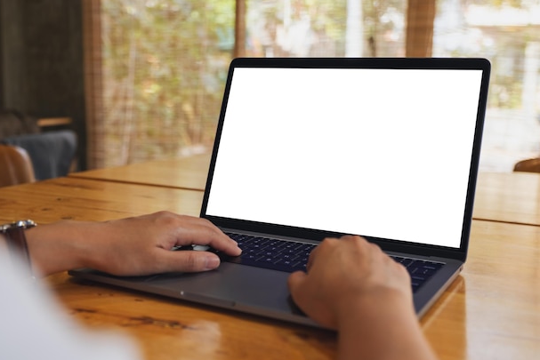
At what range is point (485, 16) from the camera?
12.1 ft

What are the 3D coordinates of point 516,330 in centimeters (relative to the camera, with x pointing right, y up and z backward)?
(24, -15, -61)

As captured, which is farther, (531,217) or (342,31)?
(342,31)

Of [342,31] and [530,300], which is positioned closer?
[530,300]

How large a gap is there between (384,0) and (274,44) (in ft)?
2.67

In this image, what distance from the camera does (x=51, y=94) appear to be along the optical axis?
17.2 ft

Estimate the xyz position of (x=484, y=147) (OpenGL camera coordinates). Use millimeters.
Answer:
(1323, 203, -3803)

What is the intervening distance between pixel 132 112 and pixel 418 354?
4584mm

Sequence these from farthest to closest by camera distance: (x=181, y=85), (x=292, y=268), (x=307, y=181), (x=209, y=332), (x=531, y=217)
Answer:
(x=181, y=85) → (x=531, y=217) → (x=307, y=181) → (x=292, y=268) → (x=209, y=332)

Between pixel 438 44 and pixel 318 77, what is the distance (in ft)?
10.3

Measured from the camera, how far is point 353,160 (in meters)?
0.88

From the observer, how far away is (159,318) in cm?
63

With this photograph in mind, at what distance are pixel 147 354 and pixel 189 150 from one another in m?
4.15

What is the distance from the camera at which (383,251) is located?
810 mm

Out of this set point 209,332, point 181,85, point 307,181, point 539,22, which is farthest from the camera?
point 181,85

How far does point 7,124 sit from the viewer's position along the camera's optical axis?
14.6ft

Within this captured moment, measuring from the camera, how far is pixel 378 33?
4.00 meters

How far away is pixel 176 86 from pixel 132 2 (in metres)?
0.75

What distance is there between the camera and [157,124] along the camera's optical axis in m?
4.75

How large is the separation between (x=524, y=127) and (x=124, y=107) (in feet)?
9.59

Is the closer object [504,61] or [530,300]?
[530,300]

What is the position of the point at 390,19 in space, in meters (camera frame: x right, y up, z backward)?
(0.78, 1.03, -3.95)

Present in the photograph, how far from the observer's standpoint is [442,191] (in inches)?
31.8
